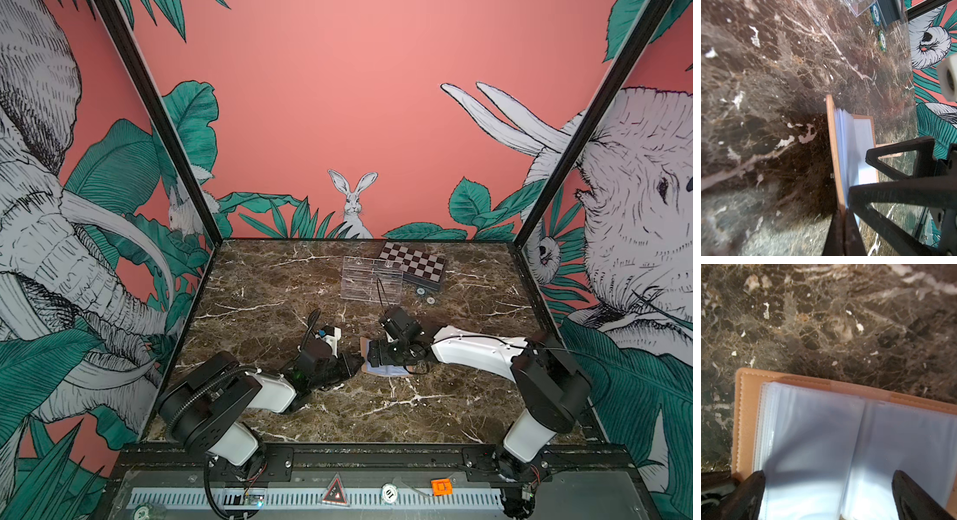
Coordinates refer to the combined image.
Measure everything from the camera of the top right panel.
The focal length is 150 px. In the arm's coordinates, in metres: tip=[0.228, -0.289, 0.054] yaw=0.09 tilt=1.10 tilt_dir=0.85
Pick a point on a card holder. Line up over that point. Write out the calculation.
Card holder: at (834, 150)
Going straight down, the gripper lands at: (798, 208)
Error right in the picture ≈ -0.005 m (measured in the arm's xy plane; from this camera angle, the point appears right of the landing spot)
Error up in the picture ≈ 0.039 m
Picture right, in the arm's axes = (cos(yaw), sin(yaw)) = (cos(0.09), sin(0.09)) = (0.996, 0.090)
Picture up, in the arm's axes = (-sin(yaw), cos(yaw)) = (-0.090, 0.996)
Move = error right · picture right + error up · picture up = -0.005 · (0.996, 0.090) + 0.039 · (-0.090, 0.996) = (-0.008, 0.038) m
New position = tip + move = (0.228, -0.289) + (-0.008, 0.038) = (0.220, -0.251) m
Length of the move = √((-0.008)² + 0.038²) = 0.039 m
Lined up to begin with (within 0.02 m)? 0.039 ≥ 0.02, so no
